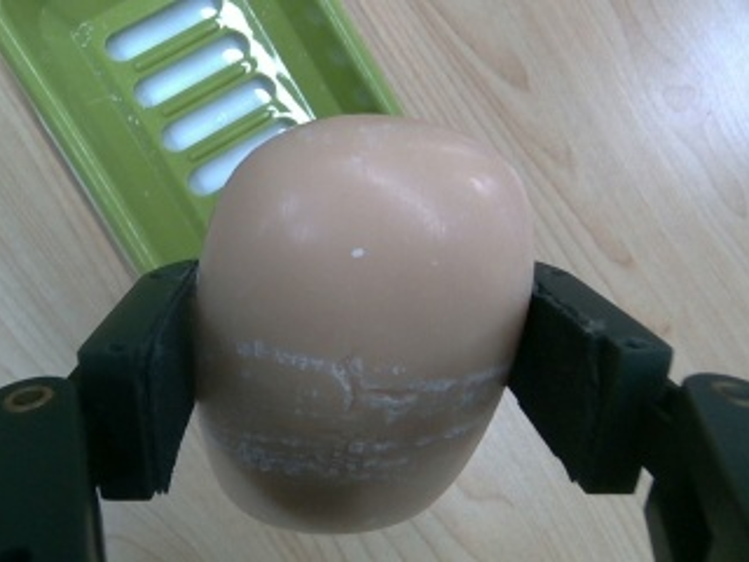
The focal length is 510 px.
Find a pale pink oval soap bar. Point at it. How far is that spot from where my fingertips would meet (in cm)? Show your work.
Where the fingertips would meet: pixel (362, 310), depth ~ 11.2 cm
Pale pink oval soap bar: pixel (366, 263), depth ~ 7.4 cm
Ahead = object depth - fingertip depth = 7.4 - 11.2 = -3.8 cm
Right of the fingertips ~ -0.2 cm
Down from the fingertips ~ -0.9 cm
Total distance = sqrt(ahead**2 + right**2 + down**2) = sqrt((-3.8)**2 + (-0.2)**2 + (-0.9)**2) = 3.9 cm
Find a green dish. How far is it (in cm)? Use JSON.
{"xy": [167, 83], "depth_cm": 17.3}
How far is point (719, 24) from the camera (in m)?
0.215
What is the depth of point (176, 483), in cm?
18.0
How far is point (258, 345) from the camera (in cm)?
7.9
